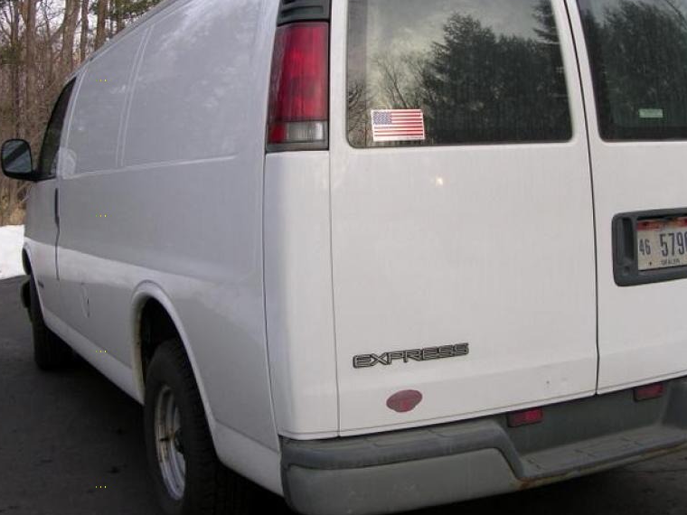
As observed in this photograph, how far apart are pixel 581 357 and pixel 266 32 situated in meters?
1.53

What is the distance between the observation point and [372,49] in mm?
2538

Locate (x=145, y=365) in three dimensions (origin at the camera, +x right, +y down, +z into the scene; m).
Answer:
(-0.91, 0.50, 3.79)

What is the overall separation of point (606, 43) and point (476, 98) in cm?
61

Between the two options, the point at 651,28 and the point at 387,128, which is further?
the point at 651,28

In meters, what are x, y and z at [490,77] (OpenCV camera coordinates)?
(0.49, -0.60, 2.67)

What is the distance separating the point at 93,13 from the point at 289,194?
987 inches

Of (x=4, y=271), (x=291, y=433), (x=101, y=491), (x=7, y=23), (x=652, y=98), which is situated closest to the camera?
(x=291, y=433)

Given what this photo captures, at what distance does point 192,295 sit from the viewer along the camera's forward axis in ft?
9.90

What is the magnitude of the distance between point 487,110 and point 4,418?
4012 millimetres

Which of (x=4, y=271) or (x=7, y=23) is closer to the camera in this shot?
(x=4, y=271)

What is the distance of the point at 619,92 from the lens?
2860 mm

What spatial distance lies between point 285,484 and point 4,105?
19.8m

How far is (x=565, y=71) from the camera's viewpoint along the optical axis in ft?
9.04

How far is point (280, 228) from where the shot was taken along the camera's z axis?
2.42 meters

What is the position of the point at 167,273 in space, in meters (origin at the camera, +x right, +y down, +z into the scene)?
(-0.70, 0.06, 3.25)

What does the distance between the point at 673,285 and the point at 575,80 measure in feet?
2.77

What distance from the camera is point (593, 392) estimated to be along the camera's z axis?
2.79 meters

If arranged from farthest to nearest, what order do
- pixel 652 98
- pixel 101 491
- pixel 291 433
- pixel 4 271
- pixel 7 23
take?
1. pixel 7 23
2. pixel 4 271
3. pixel 101 491
4. pixel 652 98
5. pixel 291 433

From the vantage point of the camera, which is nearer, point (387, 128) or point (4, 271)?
point (387, 128)

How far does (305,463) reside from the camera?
2.40m

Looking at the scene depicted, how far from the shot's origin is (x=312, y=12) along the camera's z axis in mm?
2494

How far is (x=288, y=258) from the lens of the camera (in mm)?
2402
